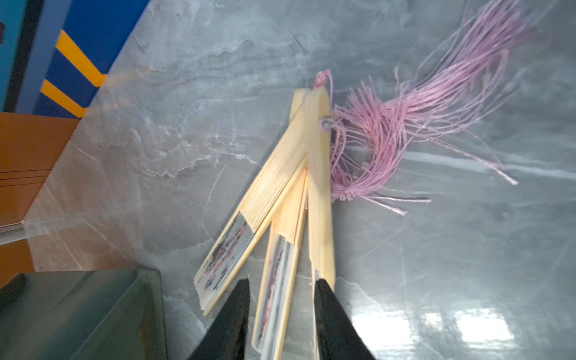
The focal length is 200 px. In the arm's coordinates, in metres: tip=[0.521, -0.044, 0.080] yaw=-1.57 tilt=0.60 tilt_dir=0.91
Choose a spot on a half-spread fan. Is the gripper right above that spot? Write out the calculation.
Half-spread fan: at (315, 174)
Going straight down, the gripper lands at: (317, 250)
Offset right in the image ≈ -0.002 m
Offset up in the image ≈ 0.049 m
Image right, in the arm's axes = (cos(yaw), sin(yaw)) = (cos(-1.57), sin(-1.57)) = (0.001, -1.000)
Image up, in the arm's axes = (-sin(yaw), cos(yaw)) = (1.000, 0.001)
Move = offset right × image right + offset up × image up = -0.002 × (0.001, -1.000) + 0.049 × (1.000, 0.001) = (0.049, 0.002) m
New position = tip + move = (0.521, -0.044) + (0.049, 0.002) = (0.570, -0.042) m
Distance to move = √(0.049² + 0.002²) = 0.049 m
Lined up (within 0.02 m)? 0.049 ≥ 0.02, so no
